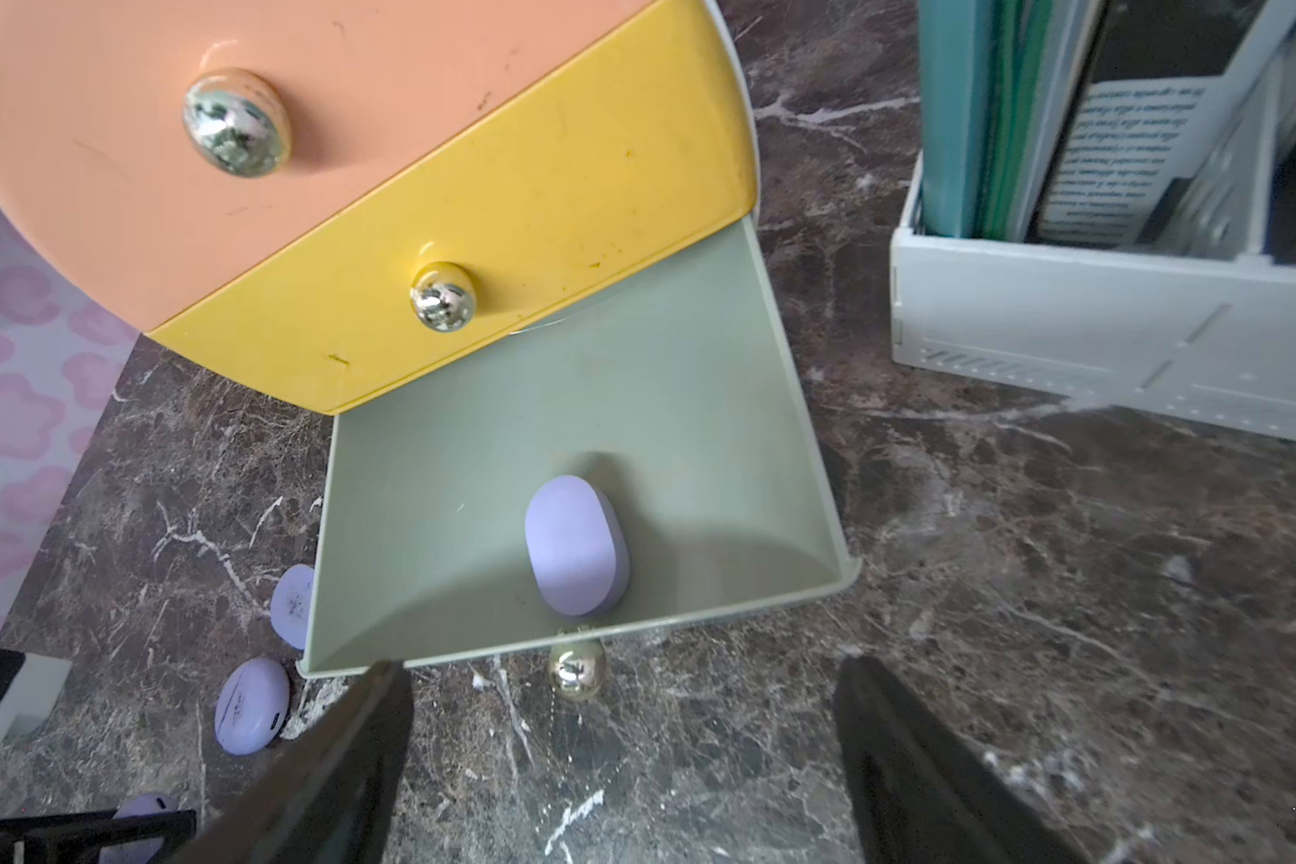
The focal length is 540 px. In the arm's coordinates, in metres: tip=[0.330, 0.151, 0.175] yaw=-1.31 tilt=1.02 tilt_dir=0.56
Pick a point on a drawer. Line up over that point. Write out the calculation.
Drawer: pixel (608, 170)
Where the gripper would land: (783, 691)
Gap right in the image ≈ -0.009 m
Gap up in the image ≈ 0.136 m
Image right, in the arm's axes = (cos(yaw), sin(yaw)) = (cos(-1.31), sin(-1.31)) = (0.258, -0.966)
Image up, in the arm's axes = (-sin(yaw), cos(yaw)) = (0.966, 0.258)
Move = gap right × image right + gap up × image up = -0.009 × (0.258, -0.966) + 0.136 × (0.966, 0.258) = (0.129, 0.044) m
New position = tip + move = (0.330, 0.151) + (0.129, 0.044) = (0.459, 0.195) m
Length of the move = √(0.129² + 0.044²) = 0.136 m
Lined up before moving (within 0.02 m)? 0.136 ≥ 0.02, so no
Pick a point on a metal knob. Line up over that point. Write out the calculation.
Metal knob: pixel (235, 113)
Where the gripper would land: (783, 691)
Gap right in the image ≈ -0.073 m
Gap up in the image ≈ 0.112 m
Image right, in the arm's axes = (cos(yaw), sin(yaw)) = (cos(-1.31), sin(-1.31)) = (0.258, -0.966)
Image up, in the arm's axes = (-sin(yaw), cos(yaw)) = (0.966, 0.258)
Move = gap right × image right + gap up × image up = -0.073 × (0.258, -0.966) + 0.112 × (0.966, 0.258) = (0.089, 0.099) m
New position = tip + move = (0.330, 0.151) + (0.089, 0.099) = (0.419, 0.250) m
Length of the move = √(0.089² + 0.099²) = 0.133 m
Lined up before moving (within 0.02 m)? 0.133 ≥ 0.02, so no
